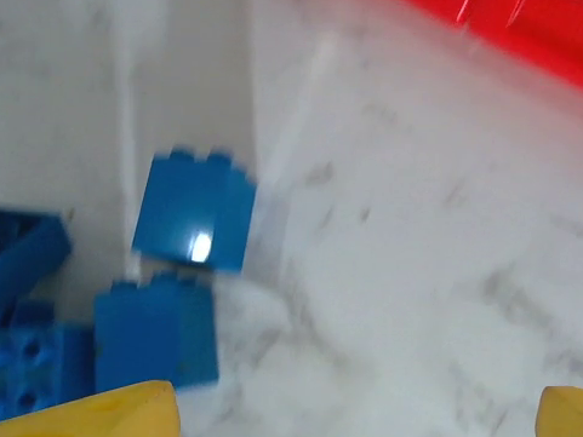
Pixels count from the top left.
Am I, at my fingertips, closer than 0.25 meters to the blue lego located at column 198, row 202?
Yes.
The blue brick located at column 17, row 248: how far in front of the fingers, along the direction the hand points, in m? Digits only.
0.090
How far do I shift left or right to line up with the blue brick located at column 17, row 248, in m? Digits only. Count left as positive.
0.131
